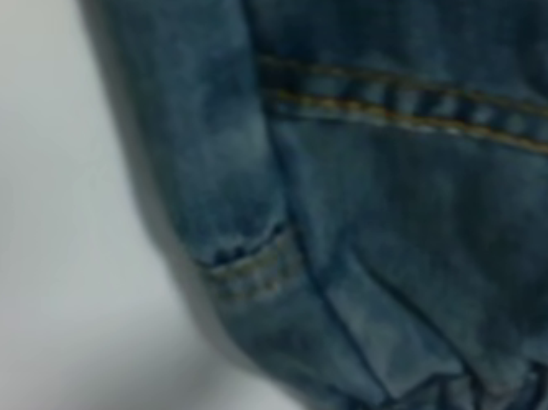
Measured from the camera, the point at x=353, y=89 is 16 cm away.
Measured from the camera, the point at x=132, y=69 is 15 cm away.
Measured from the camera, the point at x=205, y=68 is 15 cm away.
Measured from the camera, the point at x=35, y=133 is 15 cm away.
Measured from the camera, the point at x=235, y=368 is 20 cm away.
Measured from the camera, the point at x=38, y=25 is 14 cm away.
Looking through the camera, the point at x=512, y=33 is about 15 cm away.
